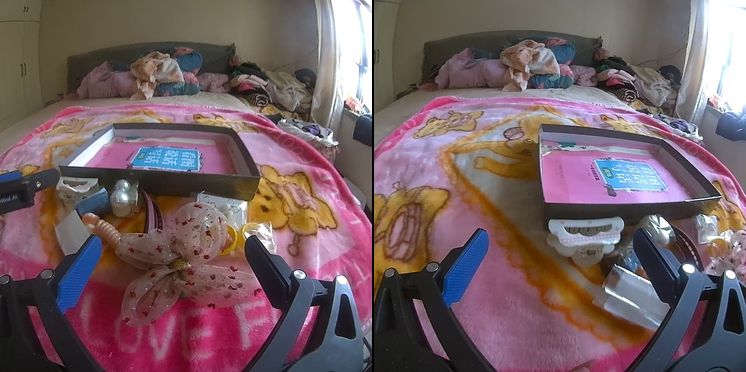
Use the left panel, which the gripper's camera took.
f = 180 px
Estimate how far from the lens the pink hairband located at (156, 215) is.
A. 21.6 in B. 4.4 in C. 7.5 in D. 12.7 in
C

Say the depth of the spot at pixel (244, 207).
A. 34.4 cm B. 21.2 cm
B

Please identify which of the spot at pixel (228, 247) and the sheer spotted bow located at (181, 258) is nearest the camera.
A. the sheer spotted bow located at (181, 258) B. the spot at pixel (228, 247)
A

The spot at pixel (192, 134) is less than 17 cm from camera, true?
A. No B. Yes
A

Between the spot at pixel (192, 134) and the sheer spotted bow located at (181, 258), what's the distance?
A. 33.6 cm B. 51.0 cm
A

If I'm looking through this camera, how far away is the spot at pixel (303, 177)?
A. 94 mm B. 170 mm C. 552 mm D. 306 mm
D

